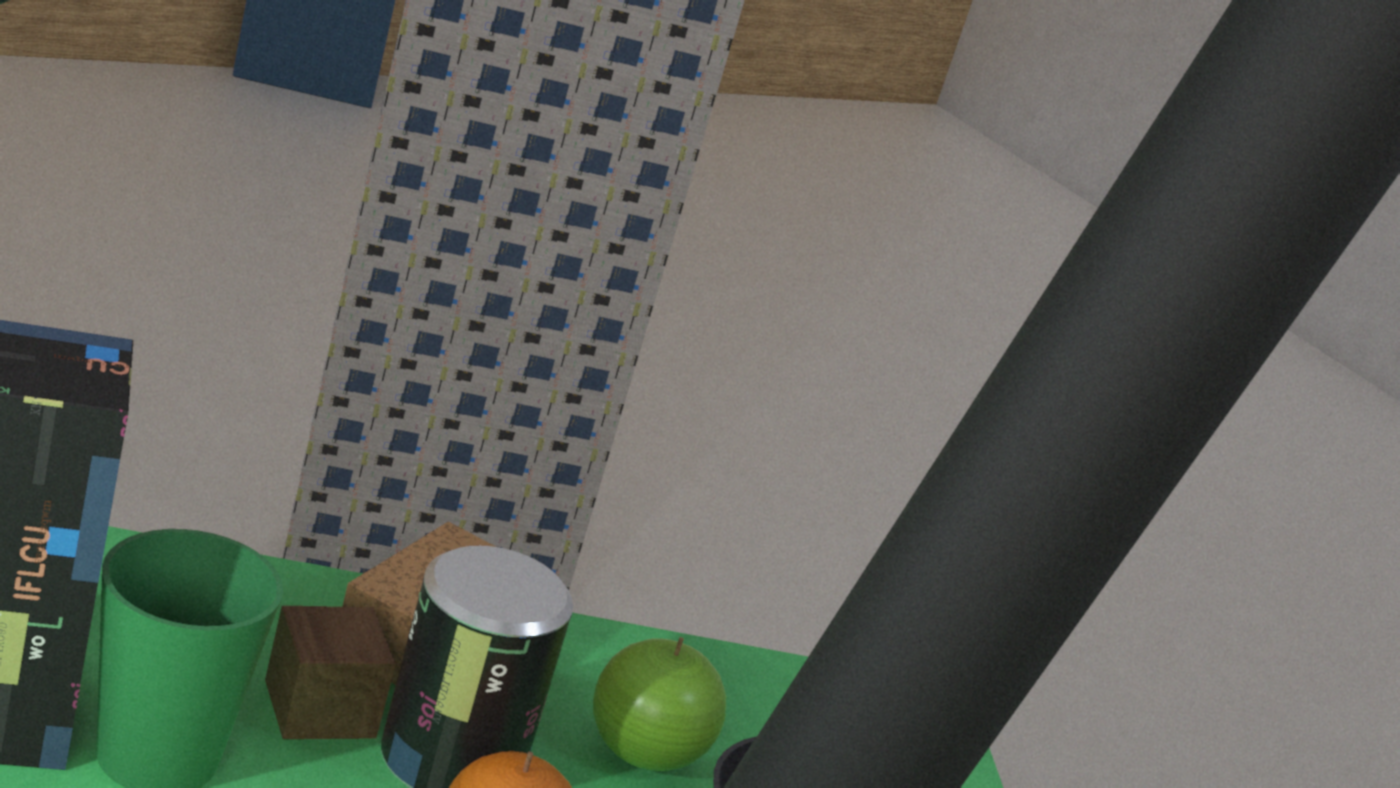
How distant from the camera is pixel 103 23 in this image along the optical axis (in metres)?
3.948

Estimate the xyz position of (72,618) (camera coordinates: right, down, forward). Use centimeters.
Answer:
(-28.0, 10.0, 90.0)

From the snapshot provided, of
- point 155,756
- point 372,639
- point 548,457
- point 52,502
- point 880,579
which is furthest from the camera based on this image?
point 548,457

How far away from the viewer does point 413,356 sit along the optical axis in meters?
2.488

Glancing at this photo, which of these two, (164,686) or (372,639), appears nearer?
(164,686)

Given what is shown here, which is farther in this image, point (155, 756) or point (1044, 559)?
point (155, 756)

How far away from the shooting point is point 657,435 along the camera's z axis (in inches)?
126.74

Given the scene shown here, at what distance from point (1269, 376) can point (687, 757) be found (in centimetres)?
343.4

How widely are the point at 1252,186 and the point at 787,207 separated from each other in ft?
12.550

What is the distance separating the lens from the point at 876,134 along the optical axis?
500.3cm

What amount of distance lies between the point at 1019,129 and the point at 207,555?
4.401 metres

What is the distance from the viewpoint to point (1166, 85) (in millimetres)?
4788

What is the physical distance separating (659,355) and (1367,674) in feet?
4.166

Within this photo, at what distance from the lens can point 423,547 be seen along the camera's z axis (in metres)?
1.113

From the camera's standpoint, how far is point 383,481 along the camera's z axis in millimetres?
2565

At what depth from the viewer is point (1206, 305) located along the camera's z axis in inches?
21.65

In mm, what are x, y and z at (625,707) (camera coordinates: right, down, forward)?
(-38, 161, 1033)
